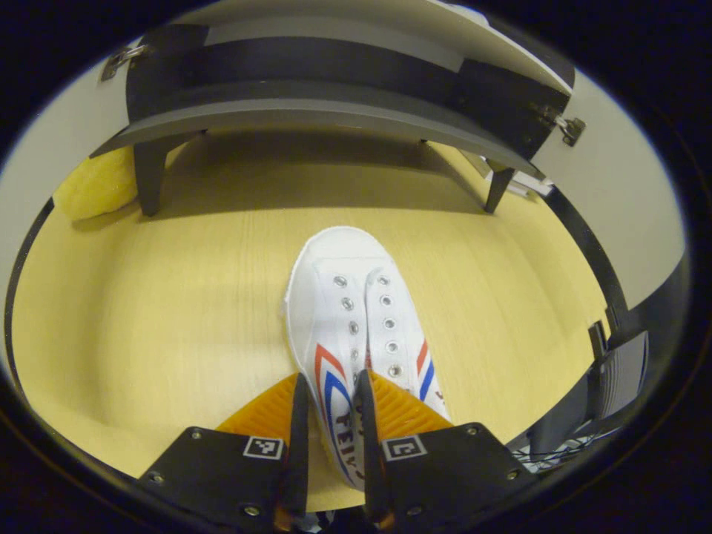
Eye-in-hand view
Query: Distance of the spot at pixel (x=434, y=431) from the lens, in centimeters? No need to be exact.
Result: ~7 cm
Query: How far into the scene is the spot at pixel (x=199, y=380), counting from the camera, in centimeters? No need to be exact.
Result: ~12 cm
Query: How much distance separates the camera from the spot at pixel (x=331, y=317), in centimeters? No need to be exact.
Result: ~15 cm
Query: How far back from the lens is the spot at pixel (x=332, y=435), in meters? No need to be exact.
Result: ~0.10 m
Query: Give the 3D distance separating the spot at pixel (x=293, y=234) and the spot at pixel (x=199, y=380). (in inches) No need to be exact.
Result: ~6 in
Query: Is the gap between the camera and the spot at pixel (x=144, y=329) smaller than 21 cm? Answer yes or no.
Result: yes
